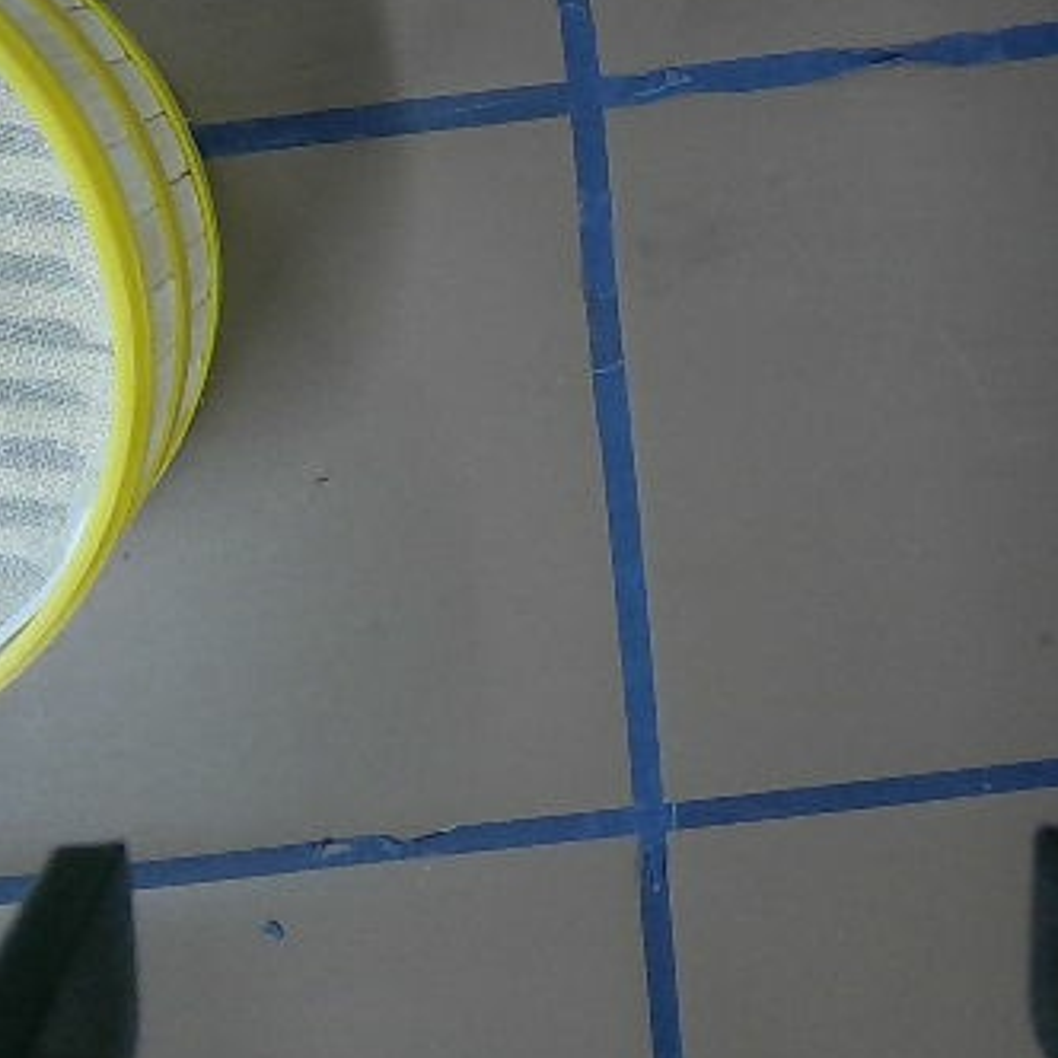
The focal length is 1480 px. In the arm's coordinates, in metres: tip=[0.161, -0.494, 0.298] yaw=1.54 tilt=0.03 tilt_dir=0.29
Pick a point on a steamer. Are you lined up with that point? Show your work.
Steamer: pixel (154, 256)
Spot straight below the gripper: (493, 382)
Gap right in the picture ≈ -0.083 m
Gap up in the picture ≈ 0.050 m
Picture right, in the arm's axes = (cos(yaw), sin(yaw)) = (cos(1.54), sin(1.54)) = (0.031, 1.000)
Picture up, in the arm's axes = (-sin(yaw), cos(yaw)) = (-1.000, 0.031)
Move = gap right × picture right + gap up × picture up = -0.083 × (0.031, 1.000) + 0.050 × (-1.000, 0.031) = (-0.053, -0.081) m
New position = tip + move = (0.161, -0.494) + (-0.053, -0.081) = (0.108, -0.575) m
Length of the move = √((-0.053)² + (-0.081)²) = 0.097 m
Lined up (within 0.02 m)? 0.097 ≥ 0.02, so no
